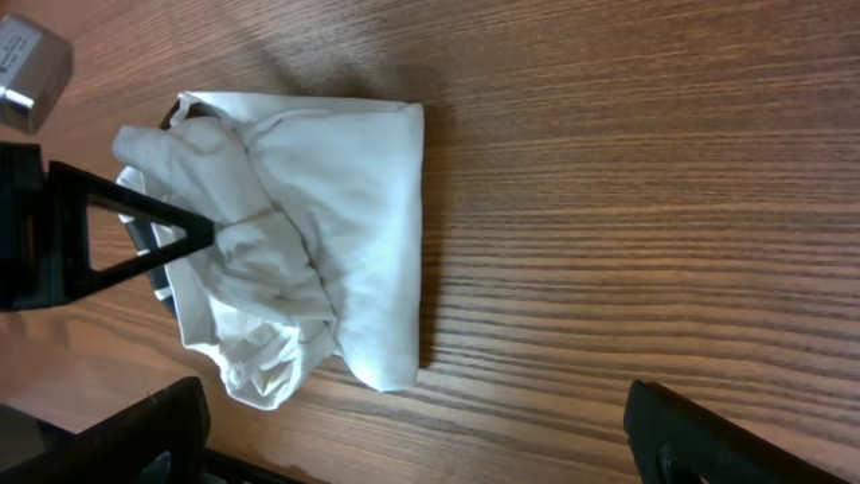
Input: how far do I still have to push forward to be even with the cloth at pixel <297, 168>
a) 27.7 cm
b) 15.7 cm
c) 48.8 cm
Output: b
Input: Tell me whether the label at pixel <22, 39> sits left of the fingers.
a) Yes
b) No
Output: a
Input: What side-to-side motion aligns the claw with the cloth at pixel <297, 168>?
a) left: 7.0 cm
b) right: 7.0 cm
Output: a
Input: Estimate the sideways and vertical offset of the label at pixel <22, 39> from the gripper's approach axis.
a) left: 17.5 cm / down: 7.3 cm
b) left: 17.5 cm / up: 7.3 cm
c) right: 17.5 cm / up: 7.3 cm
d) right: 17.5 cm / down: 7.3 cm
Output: b
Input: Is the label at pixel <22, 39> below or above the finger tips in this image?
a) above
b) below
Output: a
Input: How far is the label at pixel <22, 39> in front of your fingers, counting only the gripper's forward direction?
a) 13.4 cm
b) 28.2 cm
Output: a
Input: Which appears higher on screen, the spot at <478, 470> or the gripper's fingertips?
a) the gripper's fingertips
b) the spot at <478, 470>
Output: a
